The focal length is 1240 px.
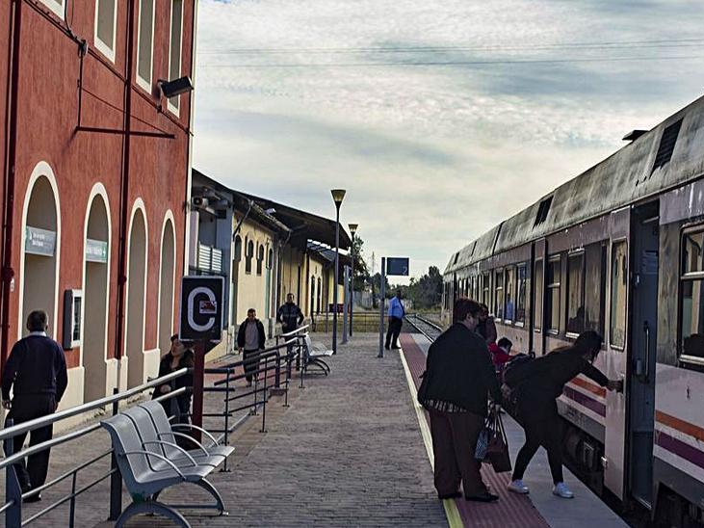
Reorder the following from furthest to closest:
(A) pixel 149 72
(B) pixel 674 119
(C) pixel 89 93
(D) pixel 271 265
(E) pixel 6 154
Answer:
1. (D) pixel 271 265
2. (A) pixel 149 72
3. (C) pixel 89 93
4. (E) pixel 6 154
5. (B) pixel 674 119

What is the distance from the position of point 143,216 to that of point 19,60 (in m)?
6.90

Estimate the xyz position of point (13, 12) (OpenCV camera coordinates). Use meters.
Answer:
(-3.59, -2.68, 13.34)

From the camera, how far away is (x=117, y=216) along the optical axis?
60.7ft

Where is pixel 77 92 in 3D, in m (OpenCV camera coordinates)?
(-3.49, -2.19, 15.94)

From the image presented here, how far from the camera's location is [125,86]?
18423mm

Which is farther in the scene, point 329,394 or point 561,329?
point 329,394

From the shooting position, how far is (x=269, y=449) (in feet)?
44.7

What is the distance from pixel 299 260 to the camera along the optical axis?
54.3m

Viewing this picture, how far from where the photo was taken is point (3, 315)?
44.3 feet

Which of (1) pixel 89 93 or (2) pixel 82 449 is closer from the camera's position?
(2) pixel 82 449

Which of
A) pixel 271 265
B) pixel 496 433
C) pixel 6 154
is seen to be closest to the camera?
pixel 496 433

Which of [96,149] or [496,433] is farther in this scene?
[96,149]

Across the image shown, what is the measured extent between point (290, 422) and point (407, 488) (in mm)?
5648

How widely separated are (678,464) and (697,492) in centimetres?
47

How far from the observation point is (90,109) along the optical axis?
1666cm

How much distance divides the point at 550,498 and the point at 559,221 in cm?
419

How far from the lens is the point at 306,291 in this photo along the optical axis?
5828cm

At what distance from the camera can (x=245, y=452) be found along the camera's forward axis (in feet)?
43.7

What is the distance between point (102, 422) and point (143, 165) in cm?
1232

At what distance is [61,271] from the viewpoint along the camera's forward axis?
15.5 m

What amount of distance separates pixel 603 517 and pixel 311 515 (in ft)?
7.48

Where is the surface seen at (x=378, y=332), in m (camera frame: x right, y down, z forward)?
(1.15, 3.05, 54.81)
